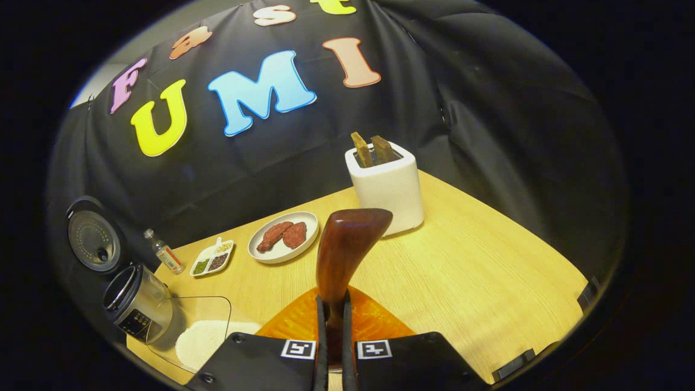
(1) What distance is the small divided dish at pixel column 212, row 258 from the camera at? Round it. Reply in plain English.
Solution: Estimated at 46 cm.
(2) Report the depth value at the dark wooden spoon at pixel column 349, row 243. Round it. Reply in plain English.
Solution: About 9 cm from the camera.
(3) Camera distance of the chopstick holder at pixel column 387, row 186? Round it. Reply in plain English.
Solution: Approximately 32 cm.
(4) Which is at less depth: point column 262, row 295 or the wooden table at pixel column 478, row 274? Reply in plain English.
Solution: Pretty sure it's the wooden table at pixel column 478, row 274.
